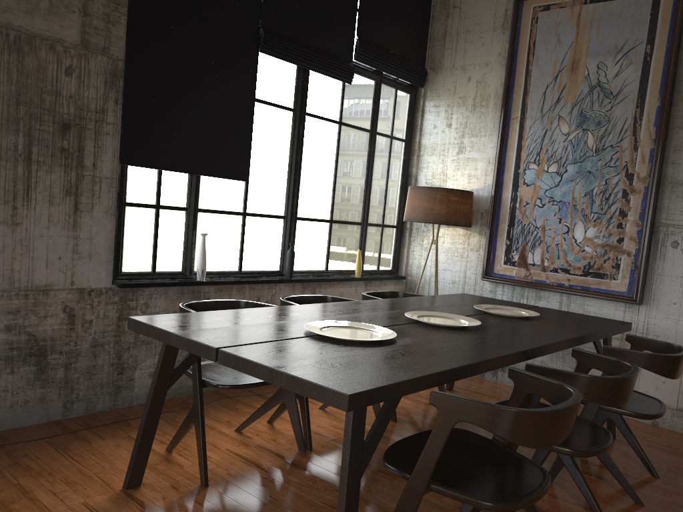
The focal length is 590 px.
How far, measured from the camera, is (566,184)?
5.98m

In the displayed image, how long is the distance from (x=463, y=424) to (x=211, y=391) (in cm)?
223

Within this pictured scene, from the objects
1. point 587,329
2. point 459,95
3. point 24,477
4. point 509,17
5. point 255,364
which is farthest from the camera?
point 459,95

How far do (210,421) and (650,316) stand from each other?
410cm

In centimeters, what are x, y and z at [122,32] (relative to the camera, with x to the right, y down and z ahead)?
(-158, -175, 425)

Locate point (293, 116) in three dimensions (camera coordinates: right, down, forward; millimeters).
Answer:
(-462, -1540, 5732)

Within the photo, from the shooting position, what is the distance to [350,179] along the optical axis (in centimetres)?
648

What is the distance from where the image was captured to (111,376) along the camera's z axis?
4555 mm

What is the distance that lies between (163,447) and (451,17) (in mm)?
5660

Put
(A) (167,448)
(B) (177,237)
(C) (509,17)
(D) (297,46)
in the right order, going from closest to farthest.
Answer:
(A) (167,448) < (B) (177,237) < (D) (297,46) < (C) (509,17)

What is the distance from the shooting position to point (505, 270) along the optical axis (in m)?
6.42

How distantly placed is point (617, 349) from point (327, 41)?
3.93 m

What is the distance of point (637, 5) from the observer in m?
5.52

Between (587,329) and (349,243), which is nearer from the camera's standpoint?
(587,329)

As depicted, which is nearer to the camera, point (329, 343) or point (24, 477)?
point (329, 343)

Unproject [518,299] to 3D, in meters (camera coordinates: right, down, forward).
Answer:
(1.91, 0.27, 6.39)

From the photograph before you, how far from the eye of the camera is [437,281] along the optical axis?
264 inches

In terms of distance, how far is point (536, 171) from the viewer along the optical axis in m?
6.18

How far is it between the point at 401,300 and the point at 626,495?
2.16 metres

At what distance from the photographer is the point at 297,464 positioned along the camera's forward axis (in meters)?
3.93

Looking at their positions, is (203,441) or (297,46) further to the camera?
(297,46)

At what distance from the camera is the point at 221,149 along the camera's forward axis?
16.6ft

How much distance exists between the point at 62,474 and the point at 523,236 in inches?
189
